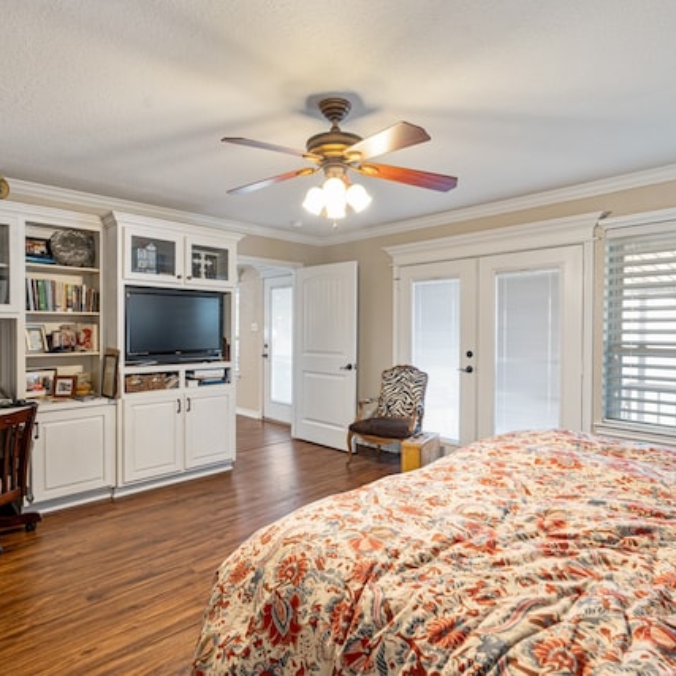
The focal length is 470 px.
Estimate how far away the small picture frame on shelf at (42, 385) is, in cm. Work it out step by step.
Opposite edges: (25, 373), (56, 373)
True size ≈ 24.4 cm
Apparent size = 56 - 25 = 31 px
Distance from the camera = focal length · true size / apparent size = 470 · 24.4 / 31 = 369.9 cm
